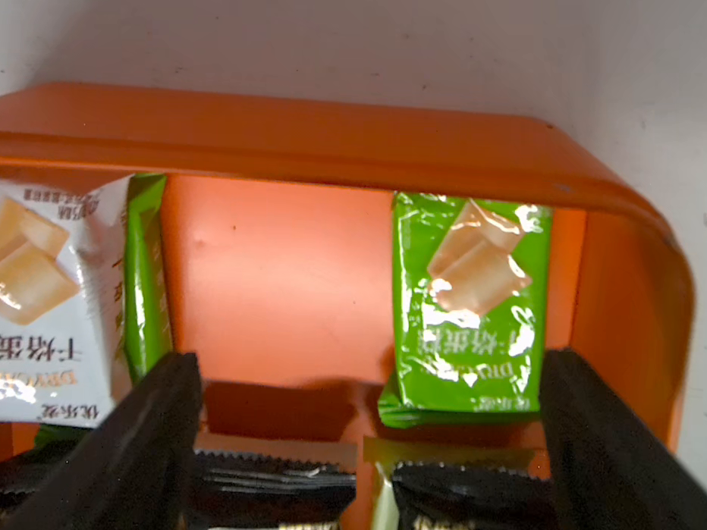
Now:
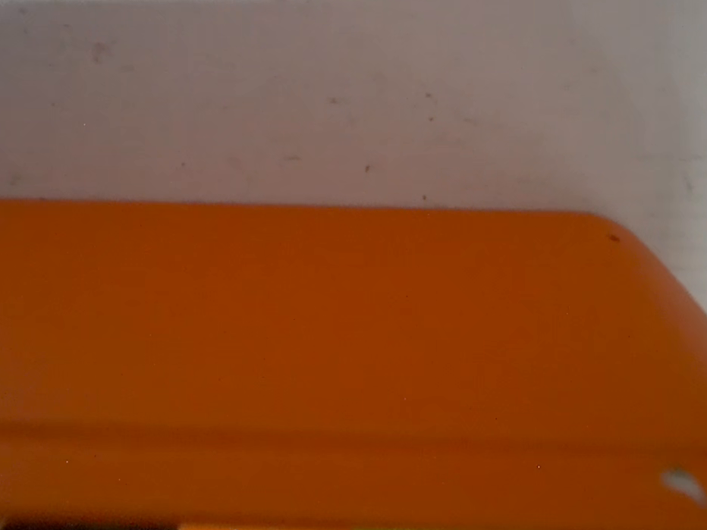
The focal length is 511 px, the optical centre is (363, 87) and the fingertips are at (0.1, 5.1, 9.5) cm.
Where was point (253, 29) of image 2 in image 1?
out of view
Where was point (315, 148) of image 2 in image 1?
[390, 68]
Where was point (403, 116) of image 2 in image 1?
[451, 51]
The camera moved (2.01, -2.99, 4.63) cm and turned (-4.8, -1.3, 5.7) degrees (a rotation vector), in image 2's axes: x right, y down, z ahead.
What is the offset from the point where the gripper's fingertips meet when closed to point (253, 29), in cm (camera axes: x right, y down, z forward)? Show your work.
Same point in image 1: out of view, so can't triangulate
Depth ≈ 9.8 cm
Right of the camera = (x - centre x) * depth / focal length = (253 - 363) * 9.8 / 511 = -2.1 cm
Down from the camera = (y - centre y) * depth / focal length = (29 - 87) * 9.8 / 511 = -1.1 cm
Offset = (right, down, depth) - fingertips = (-2.1, -1.1, 9.8) - (0.1, 5.1, 9.5) = (-2.2, -6.2, 0.3) cm
Between the fingers? no
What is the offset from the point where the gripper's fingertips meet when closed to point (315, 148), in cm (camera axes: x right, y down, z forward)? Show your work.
Same point in image 1: (390, 68)
Lens distortion: small
Corrected for the turn = (390, 68) rotated by (4.8, 1.3, -5.7) degrees = (398, 22)
Shift in y = 22 - 148 = -126 px
Pixels from centre = 22 - 87 = -65 px
Depth = (focal length * move down - pixels from centre * move ahead) / shift = (511 * (-2.99) - (-65) * 4.63) / (-126) = (-1527.89 - (-300.95)) / (-126) = -1226.94 / (-126) = 9.7 cm
Right of the camera = (x - centre x) * depth / focal length = (315 - 363) * 9.7 / 511 = -0.9 cm
Down from the camera = (y - centre y) * depth / focal length = (148 - 87) * 9.7 / 511 = 1.2 cm
Offset = (right, down, depth) - fingertips = (-0.9, 1.2, 9.7) - (0.1, 5.1, 9.5) = (-1.0, -3.9, 0.2) cm
Between the fingers? no
